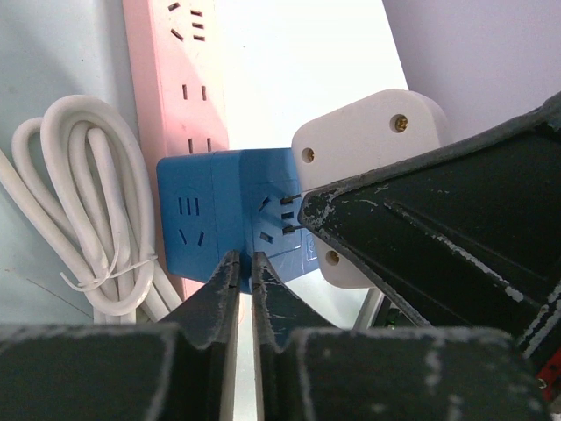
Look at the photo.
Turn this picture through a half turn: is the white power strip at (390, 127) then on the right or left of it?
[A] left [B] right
A
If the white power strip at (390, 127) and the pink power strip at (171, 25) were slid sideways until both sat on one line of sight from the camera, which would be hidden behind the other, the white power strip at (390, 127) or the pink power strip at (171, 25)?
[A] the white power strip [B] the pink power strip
B
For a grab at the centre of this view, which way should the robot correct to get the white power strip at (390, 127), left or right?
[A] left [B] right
B
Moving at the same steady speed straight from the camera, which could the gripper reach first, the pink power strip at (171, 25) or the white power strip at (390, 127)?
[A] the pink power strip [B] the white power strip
B
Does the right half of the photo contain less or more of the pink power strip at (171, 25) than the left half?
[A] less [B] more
A
